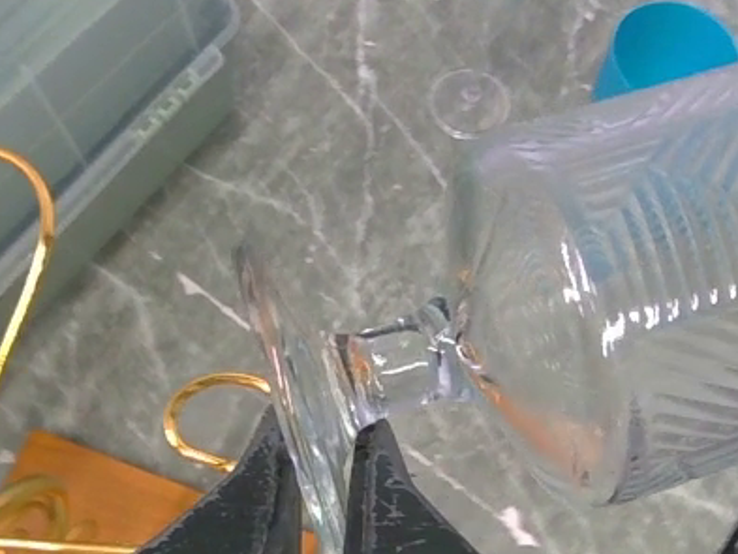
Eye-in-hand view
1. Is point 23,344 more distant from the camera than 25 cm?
Yes.
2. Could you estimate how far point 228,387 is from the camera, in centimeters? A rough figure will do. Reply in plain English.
The estimated depth of point 228,387 from the camera is 58 cm.
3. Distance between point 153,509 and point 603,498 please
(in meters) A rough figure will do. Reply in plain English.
Measured in 3D, the distance from point 153,509 to point 603,498 is 0.46 m.
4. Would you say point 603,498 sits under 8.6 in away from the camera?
Yes.
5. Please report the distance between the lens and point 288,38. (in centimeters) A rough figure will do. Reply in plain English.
The range from the camera to point 288,38 is 71 cm.
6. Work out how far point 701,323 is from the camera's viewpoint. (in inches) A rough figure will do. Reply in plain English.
Point 701,323 appears at a camera distance of 5 in.
